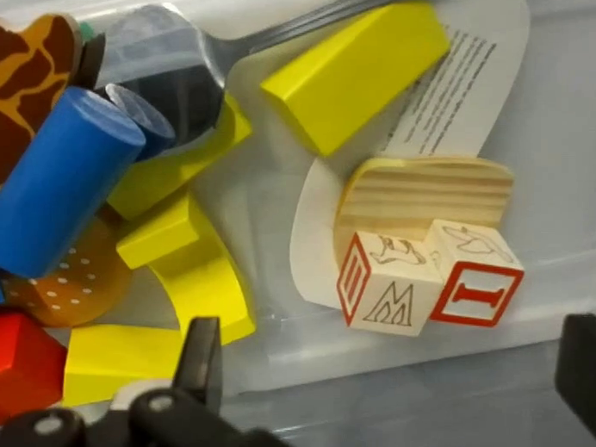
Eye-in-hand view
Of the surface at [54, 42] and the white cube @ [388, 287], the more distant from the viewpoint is the white cube @ [388, 287].
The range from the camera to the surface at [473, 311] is 10 inches.
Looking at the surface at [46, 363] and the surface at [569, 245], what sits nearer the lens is the surface at [46, 363].
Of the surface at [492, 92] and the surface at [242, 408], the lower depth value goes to the surface at [492, 92].
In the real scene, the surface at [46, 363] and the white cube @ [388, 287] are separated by 6 inches, point to point.
